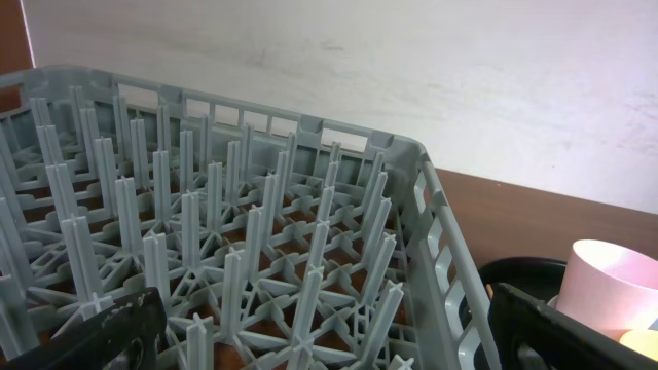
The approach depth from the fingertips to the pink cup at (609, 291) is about 0.145 m.
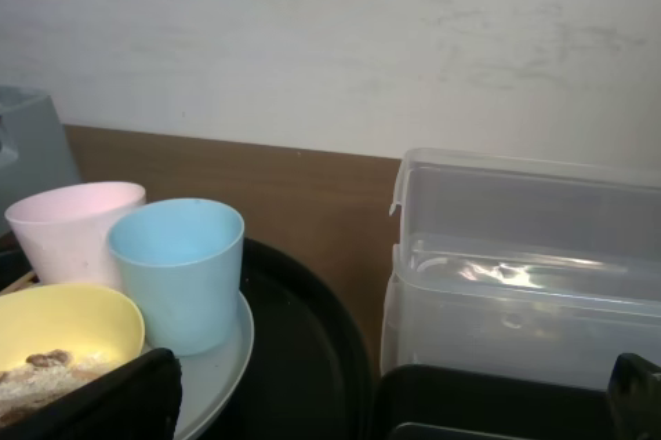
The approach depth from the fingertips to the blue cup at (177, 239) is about 0.188 m.
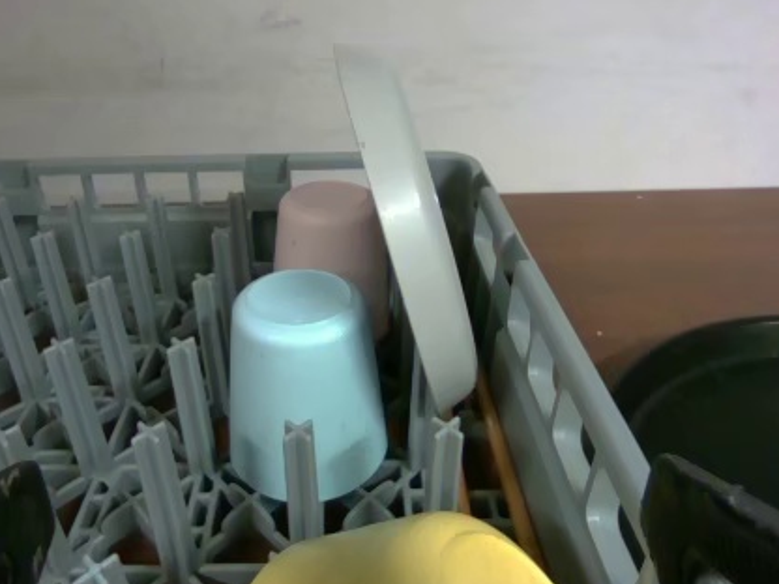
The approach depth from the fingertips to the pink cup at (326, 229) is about 0.238 m.
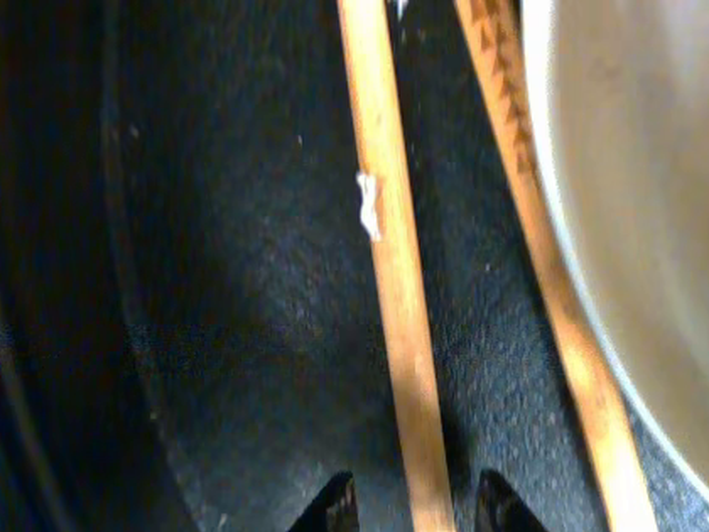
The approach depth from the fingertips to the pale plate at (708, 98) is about 0.007 m.
